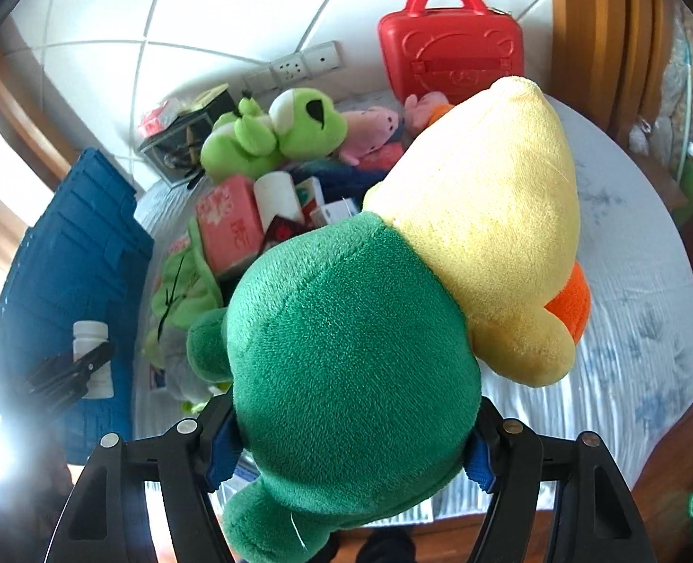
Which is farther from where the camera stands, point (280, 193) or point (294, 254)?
point (280, 193)

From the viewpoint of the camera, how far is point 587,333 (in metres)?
0.28

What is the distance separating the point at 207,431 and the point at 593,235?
1.702 ft

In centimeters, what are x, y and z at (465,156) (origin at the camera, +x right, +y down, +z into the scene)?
(3.5, -3.7, 7.6)

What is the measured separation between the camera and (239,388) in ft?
0.27

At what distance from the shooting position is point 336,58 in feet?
1.86

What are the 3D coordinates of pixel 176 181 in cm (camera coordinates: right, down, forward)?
(-47.4, -27.9, 67.5)

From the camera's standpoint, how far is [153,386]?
412mm

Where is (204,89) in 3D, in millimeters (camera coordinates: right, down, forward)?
(-379, -512, 582)

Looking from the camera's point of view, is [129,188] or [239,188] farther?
[129,188]

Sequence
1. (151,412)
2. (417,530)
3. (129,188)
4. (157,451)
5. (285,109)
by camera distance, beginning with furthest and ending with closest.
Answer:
(129,188) > (151,412) > (285,109) > (417,530) > (157,451)

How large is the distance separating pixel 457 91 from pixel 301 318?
1.984ft

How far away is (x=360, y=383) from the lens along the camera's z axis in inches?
2.79

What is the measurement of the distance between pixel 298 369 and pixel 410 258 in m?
0.04

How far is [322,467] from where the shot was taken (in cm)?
6.9

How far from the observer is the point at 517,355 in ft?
0.26

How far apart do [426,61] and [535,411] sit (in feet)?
1.96

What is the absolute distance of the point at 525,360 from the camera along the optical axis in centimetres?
7.7

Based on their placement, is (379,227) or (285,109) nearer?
(379,227)

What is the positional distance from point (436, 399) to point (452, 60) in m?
0.60

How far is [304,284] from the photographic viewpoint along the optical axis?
3.09 inches

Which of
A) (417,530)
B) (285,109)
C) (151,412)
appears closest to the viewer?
(417,530)

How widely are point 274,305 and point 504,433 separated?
0.257ft
